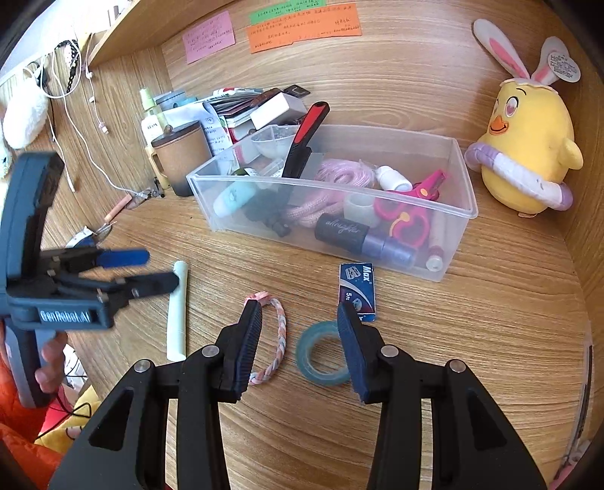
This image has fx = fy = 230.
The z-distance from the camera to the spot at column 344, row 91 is 32.0 centimetres.
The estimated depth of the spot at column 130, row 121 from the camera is 36.8 centimetres.
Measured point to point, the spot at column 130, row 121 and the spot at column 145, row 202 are 20.7 centimetres apart.
